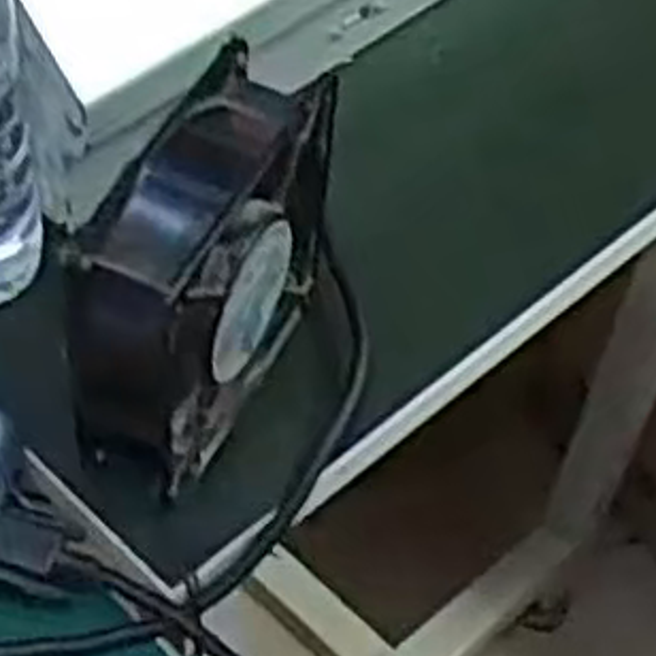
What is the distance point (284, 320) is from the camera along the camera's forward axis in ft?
1.869

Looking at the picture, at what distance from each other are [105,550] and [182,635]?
4.1 centimetres

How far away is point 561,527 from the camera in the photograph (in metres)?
1.195

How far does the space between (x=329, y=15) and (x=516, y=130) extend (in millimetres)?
108

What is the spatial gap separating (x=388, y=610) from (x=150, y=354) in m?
0.713

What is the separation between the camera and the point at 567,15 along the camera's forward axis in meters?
0.733

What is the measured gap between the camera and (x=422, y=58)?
27.42 inches

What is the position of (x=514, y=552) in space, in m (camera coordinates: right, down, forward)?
(0.153, 0.184, 1.194)

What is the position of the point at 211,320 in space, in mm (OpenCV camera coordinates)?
(-38, -2, 480)

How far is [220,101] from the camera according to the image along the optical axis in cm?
49.4

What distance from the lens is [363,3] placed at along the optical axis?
0.654m

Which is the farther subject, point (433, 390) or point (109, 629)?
point (433, 390)

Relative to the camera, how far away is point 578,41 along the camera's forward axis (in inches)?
28.51

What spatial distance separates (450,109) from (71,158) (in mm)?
208

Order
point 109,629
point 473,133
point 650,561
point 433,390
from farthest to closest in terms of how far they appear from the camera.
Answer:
point 650,561
point 473,133
point 433,390
point 109,629

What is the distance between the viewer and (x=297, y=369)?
0.582 metres

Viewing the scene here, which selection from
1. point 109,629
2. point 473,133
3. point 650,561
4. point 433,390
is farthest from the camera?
point 650,561

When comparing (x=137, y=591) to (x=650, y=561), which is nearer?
(x=137, y=591)

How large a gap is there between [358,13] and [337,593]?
59.1 cm

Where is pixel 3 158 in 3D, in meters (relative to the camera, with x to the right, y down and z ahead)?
(-0.120, -0.062, 0.538)

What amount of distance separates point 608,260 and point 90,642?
0.271 m

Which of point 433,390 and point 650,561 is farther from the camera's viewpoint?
point 650,561

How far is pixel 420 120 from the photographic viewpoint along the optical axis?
2.225 ft
